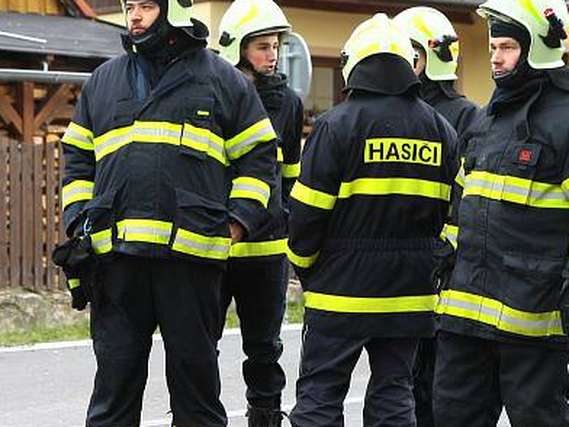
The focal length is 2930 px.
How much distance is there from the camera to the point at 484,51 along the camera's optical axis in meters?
44.2

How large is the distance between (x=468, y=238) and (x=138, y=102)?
160cm

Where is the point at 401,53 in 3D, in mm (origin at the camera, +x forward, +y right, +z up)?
(11292, 449, 617)

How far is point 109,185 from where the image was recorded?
11521 mm

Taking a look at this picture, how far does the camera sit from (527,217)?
1041 centimetres

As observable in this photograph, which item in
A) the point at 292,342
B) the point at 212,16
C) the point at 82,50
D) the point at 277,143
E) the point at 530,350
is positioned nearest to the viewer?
the point at 530,350

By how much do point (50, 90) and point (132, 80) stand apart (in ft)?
64.4

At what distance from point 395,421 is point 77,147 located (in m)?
1.77

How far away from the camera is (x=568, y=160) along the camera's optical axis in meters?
10.3

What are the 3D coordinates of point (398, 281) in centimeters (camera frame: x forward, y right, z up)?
(1115, 43, -26)

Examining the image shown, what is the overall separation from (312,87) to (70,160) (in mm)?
27742

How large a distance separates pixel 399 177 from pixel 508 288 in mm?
897

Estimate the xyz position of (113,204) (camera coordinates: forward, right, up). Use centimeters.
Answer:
(1147, -67, 4)

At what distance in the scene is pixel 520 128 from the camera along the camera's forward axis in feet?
34.4

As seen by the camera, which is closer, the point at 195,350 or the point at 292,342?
the point at 195,350

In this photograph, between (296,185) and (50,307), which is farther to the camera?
(50,307)

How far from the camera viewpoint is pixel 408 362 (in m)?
11.3

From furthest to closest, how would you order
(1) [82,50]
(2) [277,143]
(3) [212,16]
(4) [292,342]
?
(3) [212,16]
(1) [82,50]
(4) [292,342]
(2) [277,143]

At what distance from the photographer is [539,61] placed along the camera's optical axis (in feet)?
34.5

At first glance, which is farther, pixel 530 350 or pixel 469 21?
pixel 469 21

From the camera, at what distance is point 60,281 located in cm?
2679

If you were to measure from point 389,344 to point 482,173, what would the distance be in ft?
3.18

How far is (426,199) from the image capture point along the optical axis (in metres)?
11.2
